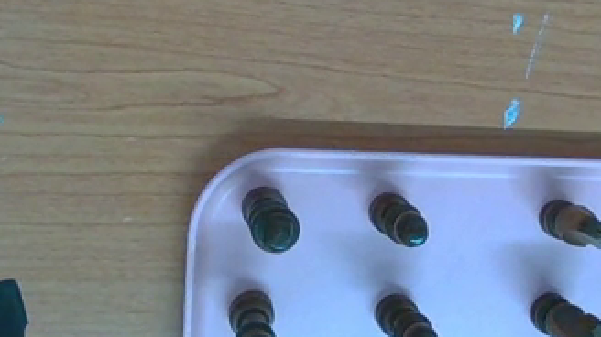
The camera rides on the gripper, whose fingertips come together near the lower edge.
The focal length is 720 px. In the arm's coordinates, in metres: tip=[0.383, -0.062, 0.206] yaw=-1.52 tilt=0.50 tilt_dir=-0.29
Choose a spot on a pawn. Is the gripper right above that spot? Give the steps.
Pawn: at (396, 218)
Spot straight below the gripper: (241, 173)
Offset right in the picture ≈ 0.053 m
Offset up in the picture ≈ -0.014 m
Picture right, in the arm's axes = (cos(yaw), sin(yaw)) = (cos(-1.52), sin(-1.52)) = (0.051, -0.999)
Picture up, in the arm's axes = (-sin(yaw), cos(yaw)) = (0.999, 0.051)
Move = offset right * picture right + offset up * picture up = 0.053 * (0.051, -0.999) + (-0.014) * (0.999, 0.051) = (-0.011, -0.054) m
Target = tip + move = (0.383, -0.062) + (-0.011, -0.054) = (0.372, -0.116) m
Length of the move = sqrt((-0.011)^2 + (-0.054)^2) = 0.055 m
Lined up (within 0.02 m)? 0.055 >= 0.02, so no
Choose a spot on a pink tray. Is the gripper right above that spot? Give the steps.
Pink tray: at (482, 266)
Spot straight below the gripper: (241, 173)
Offset right in the picture ≈ 0.100 m
Offset up in the picture ≈ -0.040 m
Picture right, in the arm's axes = (cos(yaw), sin(yaw)) = (cos(-1.52), sin(-1.52)) = (0.051, -0.999)
Picture up, in the arm's axes = (-sin(yaw), cos(yaw)) = (0.999, 0.051)
Move = offset right * picture right + offset up * picture up = 0.100 * (0.051, -0.999) + (-0.040) * (0.999, 0.051) = (-0.035, -0.102) m
Target = tip + move = (0.383, -0.062) + (-0.035, -0.102) = (0.348, -0.164) m
Length of the move = sqrt((-0.035)^2 + (-0.102)^2) = 0.108 m
Lined up (within 0.02 m)? 0.108 >= 0.02, so no
